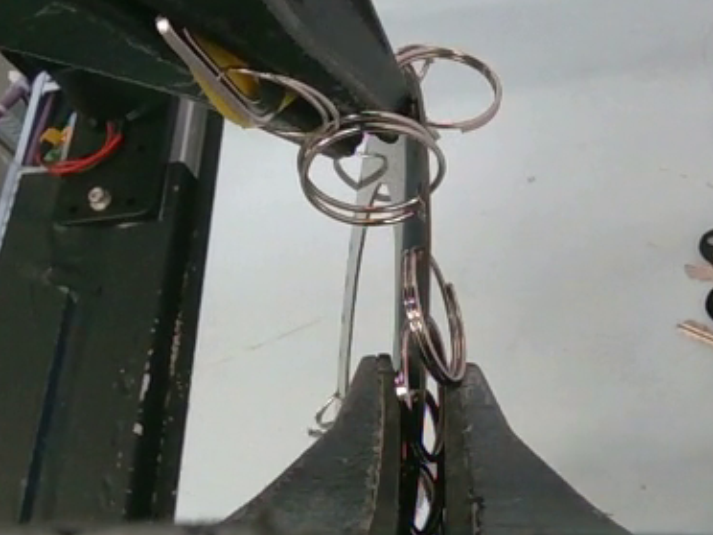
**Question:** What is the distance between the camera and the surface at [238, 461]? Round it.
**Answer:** 44 centimeters.

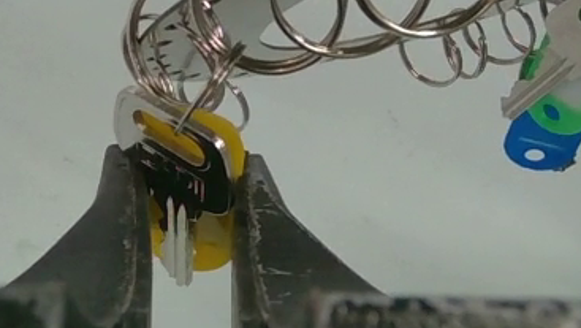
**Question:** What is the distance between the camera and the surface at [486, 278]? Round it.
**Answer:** 53 centimeters.

